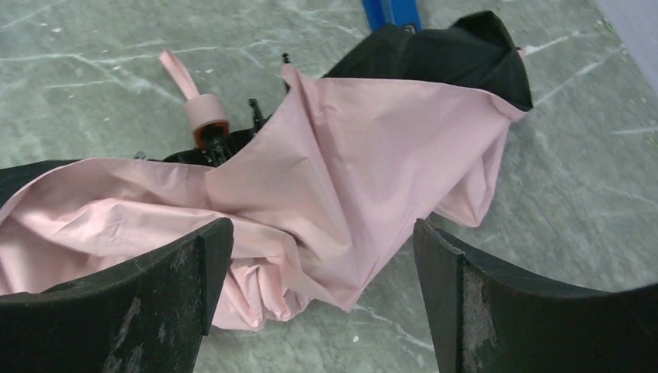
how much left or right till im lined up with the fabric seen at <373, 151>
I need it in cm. right: 2.6
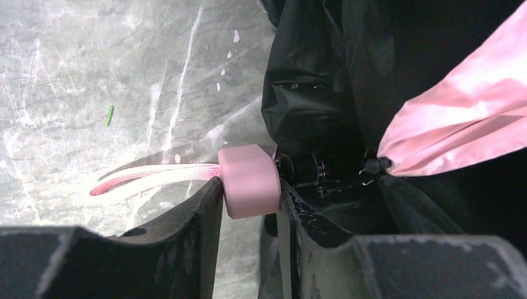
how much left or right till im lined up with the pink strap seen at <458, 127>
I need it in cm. right: 9.5
